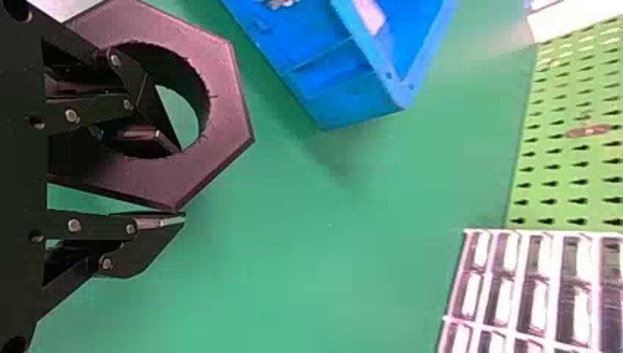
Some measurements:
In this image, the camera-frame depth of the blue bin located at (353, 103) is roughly 0.293 metres.
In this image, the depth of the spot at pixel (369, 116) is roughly 0.296 metres.
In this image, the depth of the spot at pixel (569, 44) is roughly 0.943 metres.
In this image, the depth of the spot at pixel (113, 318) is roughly 0.207 metres.
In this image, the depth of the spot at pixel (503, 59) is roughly 0.791 metres.
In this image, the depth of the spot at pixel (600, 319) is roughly 0.372 metres.
